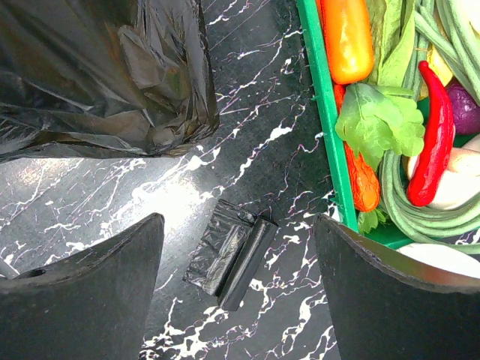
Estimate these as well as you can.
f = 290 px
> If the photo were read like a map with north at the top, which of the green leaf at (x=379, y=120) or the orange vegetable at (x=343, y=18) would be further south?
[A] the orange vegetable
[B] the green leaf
[B] the green leaf
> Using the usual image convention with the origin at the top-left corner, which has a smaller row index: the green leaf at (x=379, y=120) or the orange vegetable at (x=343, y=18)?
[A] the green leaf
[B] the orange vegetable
[B] the orange vegetable
